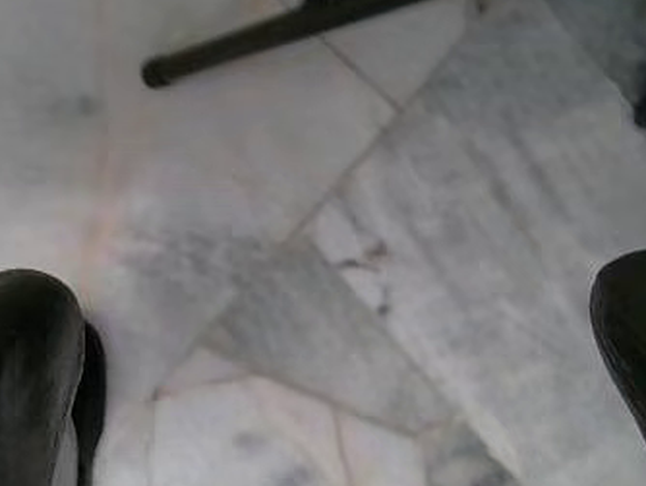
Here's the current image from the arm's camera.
the spot at pixel x=552, y=97 depth (from camera): 27.8 inches
the spot at pixel x=256, y=256 depth: 25.3 inches
the spot at pixel x=438, y=349–the spot at pixel x=192, y=41 distance: 12.9 inches
the spot at pixel x=583, y=413 distance from lens: 27.7 inches
